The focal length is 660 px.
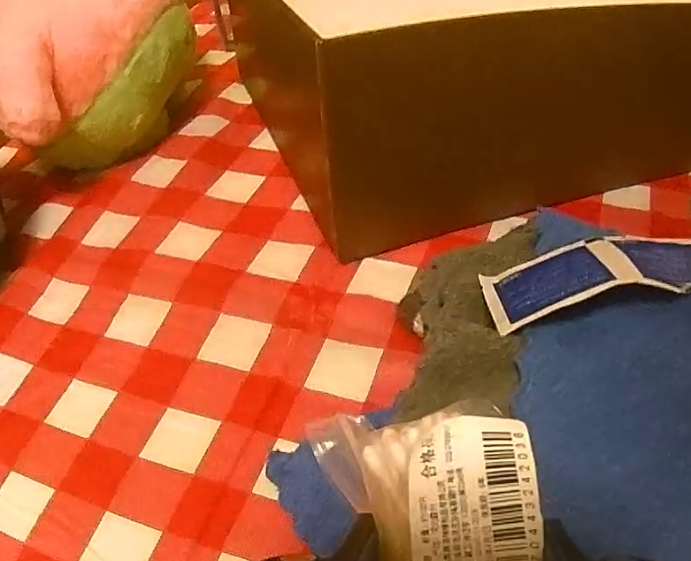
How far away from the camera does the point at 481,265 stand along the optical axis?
266 mm

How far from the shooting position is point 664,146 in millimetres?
341

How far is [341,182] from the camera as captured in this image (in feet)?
0.944

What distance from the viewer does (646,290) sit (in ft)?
0.683

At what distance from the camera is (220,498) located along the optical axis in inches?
9.20

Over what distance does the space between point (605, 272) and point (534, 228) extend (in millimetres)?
57

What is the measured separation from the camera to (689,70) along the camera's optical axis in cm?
30.6

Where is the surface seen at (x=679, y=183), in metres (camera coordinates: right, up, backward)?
(0.196, 0.063, -0.357)

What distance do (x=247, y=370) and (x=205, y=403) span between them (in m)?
0.023

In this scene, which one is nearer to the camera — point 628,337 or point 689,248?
point 628,337

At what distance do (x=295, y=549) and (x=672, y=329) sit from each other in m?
0.148

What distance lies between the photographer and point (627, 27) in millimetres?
275

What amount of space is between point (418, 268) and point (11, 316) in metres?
0.213

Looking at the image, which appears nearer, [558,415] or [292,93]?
[558,415]

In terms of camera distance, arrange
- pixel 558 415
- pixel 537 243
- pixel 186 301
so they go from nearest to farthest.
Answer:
pixel 558 415, pixel 537 243, pixel 186 301

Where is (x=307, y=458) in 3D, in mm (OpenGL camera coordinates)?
(-14, -63, -230)

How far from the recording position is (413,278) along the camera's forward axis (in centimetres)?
30.2
